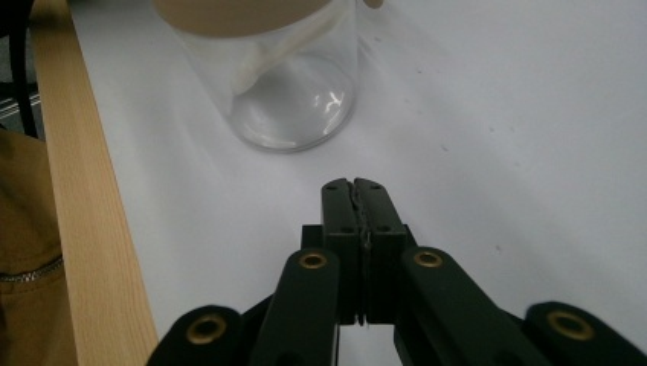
- Which is nearer to the camera, would you say: the surface at (x=447, y=260) or the surface at (x=179, y=112)?
- the surface at (x=447, y=260)
- The surface at (x=428, y=38) or the surface at (x=432, y=237): which one is farther away from the camera?
- the surface at (x=428, y=38)
- From the camera, how far is the surface at (x=115, y=337)?
- approx. 145mm
